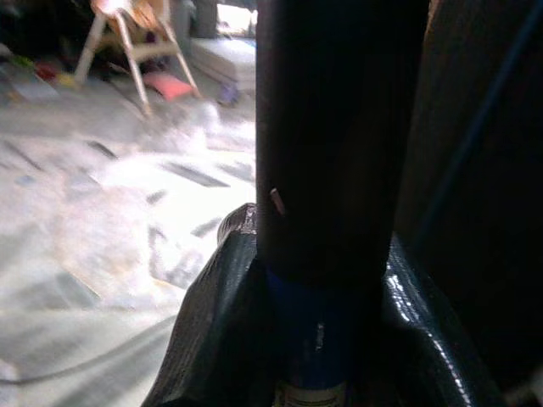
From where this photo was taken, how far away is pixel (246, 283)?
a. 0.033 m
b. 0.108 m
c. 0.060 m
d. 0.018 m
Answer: c
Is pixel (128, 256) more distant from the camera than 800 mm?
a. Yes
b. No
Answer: a
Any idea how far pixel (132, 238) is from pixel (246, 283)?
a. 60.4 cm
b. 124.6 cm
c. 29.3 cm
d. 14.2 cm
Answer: b
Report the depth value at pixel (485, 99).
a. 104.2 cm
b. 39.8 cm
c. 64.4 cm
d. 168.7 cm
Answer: b
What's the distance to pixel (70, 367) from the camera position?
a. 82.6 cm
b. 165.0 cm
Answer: a
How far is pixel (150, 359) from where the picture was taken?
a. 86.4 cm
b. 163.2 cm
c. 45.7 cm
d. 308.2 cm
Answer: a
